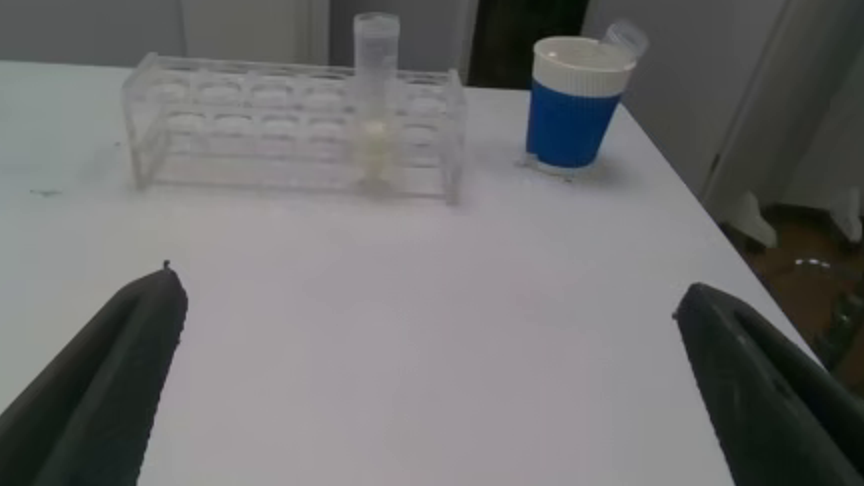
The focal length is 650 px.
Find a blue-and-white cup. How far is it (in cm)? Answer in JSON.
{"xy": [585, 67], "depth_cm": 51.4}
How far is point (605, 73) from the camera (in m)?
0.48
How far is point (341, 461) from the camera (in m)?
0.30
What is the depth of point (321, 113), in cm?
48.8
